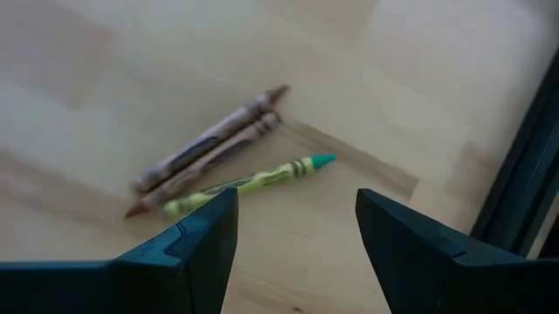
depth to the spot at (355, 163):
16 centimeters
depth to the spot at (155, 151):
14 centimeters
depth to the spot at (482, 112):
17 centimeters
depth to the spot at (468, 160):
17 centimeters
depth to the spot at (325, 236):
16 centimeters
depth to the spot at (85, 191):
14 centimeters
